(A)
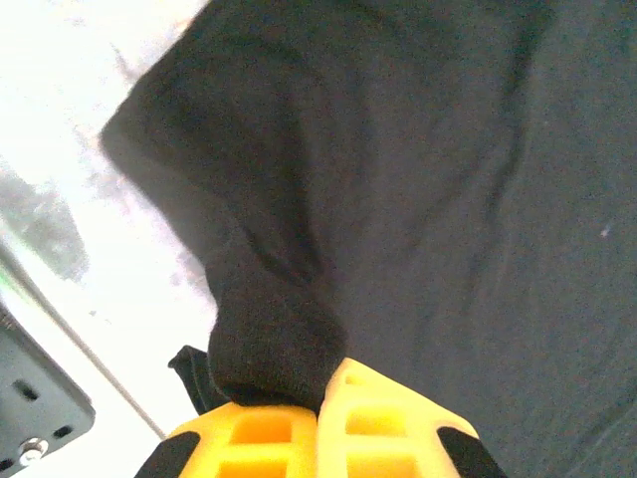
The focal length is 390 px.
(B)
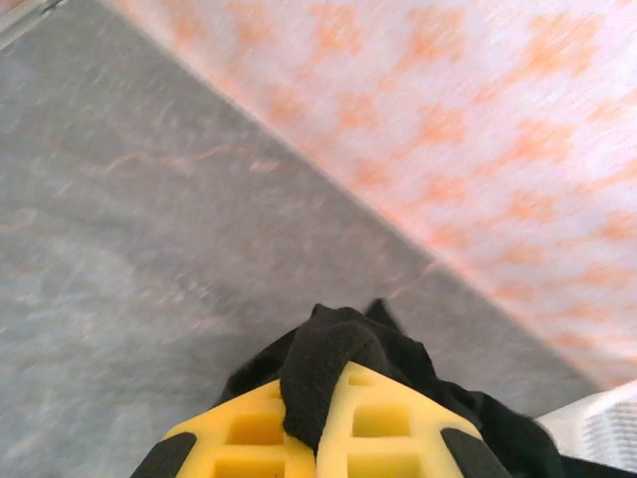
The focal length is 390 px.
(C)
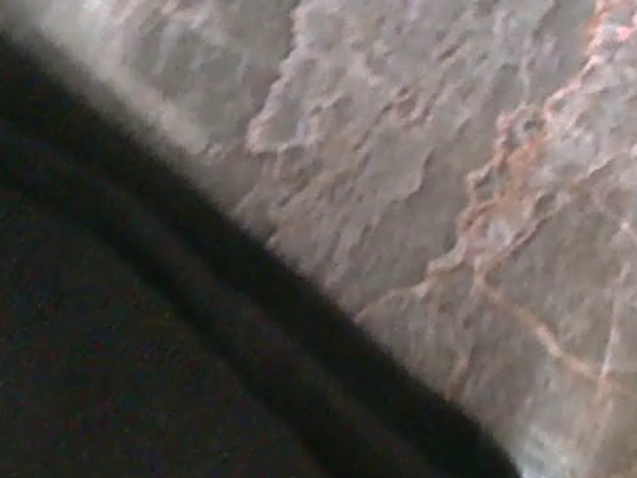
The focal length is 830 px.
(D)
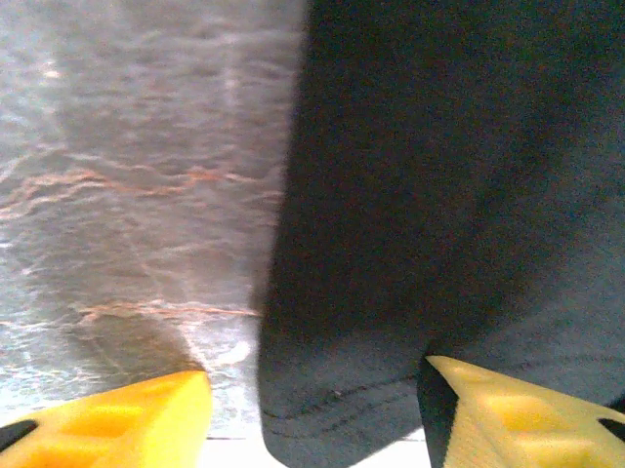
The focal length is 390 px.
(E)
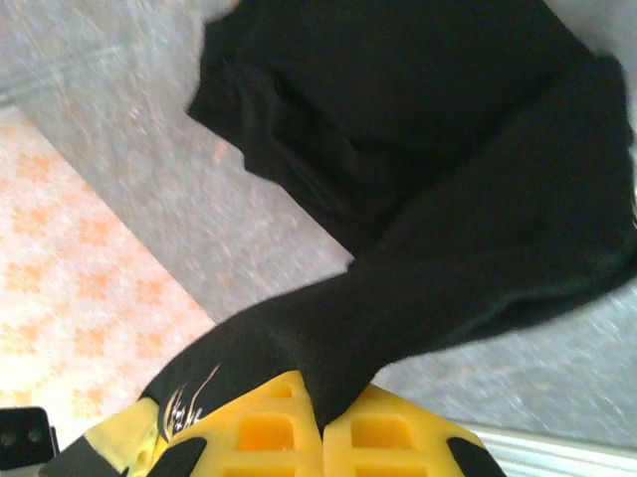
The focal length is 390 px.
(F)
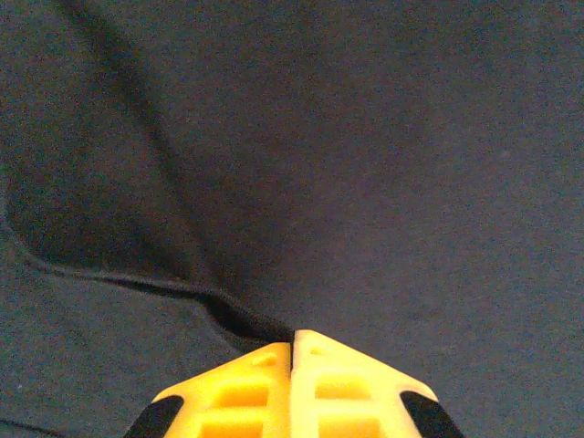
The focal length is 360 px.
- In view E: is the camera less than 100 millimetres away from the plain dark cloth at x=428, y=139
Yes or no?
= no
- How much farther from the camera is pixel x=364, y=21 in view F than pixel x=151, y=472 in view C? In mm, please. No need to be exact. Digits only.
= 30
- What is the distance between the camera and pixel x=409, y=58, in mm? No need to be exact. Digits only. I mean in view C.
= 76
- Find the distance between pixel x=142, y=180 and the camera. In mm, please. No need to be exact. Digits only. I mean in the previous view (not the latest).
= 513
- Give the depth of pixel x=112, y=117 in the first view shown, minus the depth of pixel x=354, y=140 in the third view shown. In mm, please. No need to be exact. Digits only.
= 111
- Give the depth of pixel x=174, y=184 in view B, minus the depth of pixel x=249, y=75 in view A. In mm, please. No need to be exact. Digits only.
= 224
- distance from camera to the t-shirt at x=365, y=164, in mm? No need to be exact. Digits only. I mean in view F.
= 134
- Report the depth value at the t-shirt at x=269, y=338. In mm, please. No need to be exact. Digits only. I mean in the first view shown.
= 80
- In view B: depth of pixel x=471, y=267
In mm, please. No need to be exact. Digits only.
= 576
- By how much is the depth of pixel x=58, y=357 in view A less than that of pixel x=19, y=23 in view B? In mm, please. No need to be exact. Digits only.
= 184
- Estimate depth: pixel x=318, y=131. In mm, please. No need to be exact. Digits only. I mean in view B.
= 489
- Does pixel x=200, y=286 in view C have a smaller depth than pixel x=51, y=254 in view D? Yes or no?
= no
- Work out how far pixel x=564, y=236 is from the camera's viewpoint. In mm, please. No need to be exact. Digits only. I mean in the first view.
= 313
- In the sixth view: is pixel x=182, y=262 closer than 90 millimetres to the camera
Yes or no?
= no
